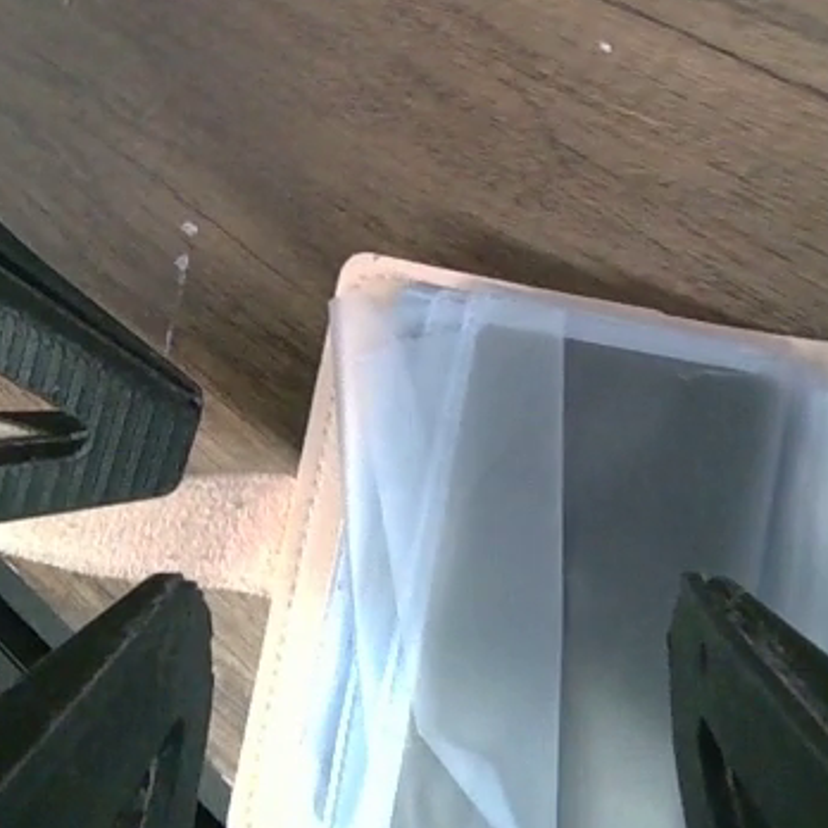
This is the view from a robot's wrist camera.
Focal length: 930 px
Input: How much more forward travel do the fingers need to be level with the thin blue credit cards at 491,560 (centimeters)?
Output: The thin blue credit cards at 491,560 is 4.9cm ahead.
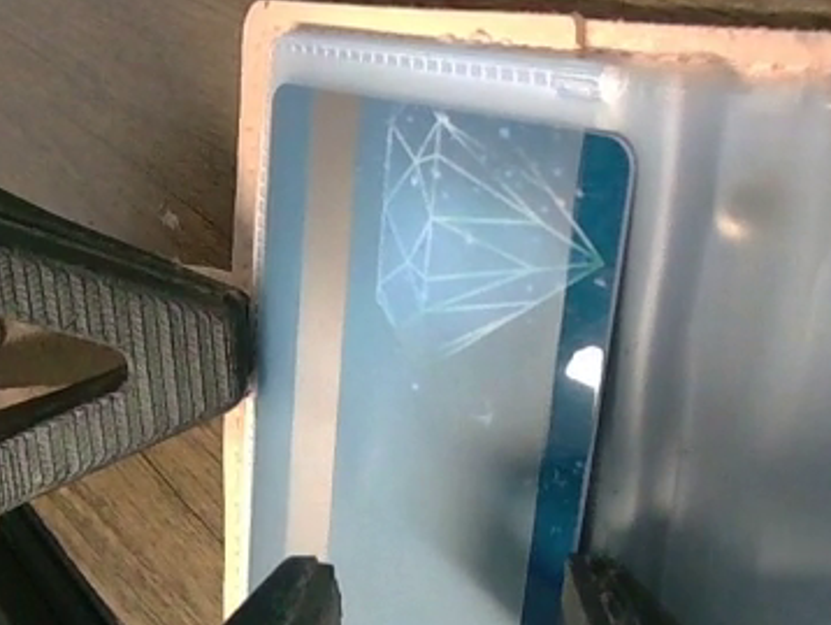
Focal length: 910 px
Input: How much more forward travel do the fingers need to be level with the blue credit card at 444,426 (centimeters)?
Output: The blue credit card at 444,426 is 1.6cm ahead.
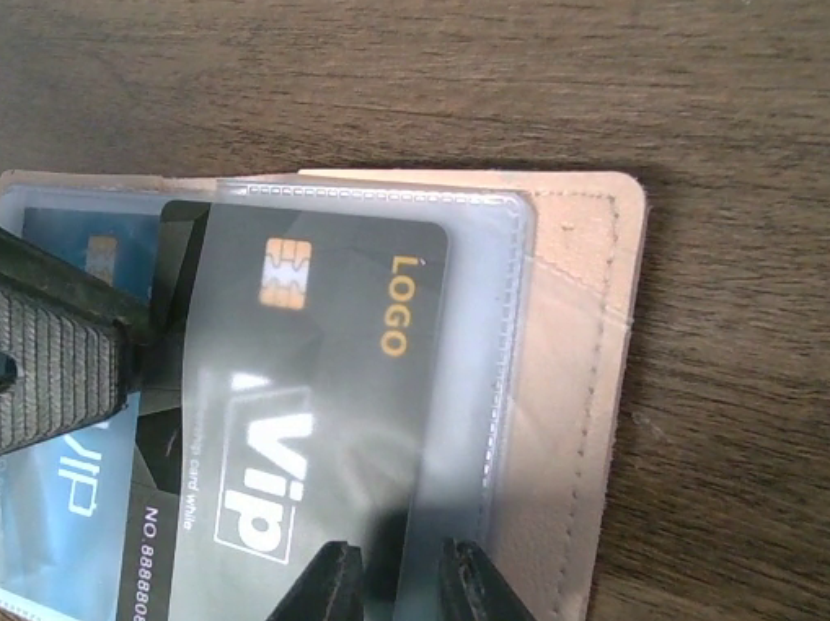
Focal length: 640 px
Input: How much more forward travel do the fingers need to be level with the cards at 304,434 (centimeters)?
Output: The cards at 304,434 is 1.6cm ahead.
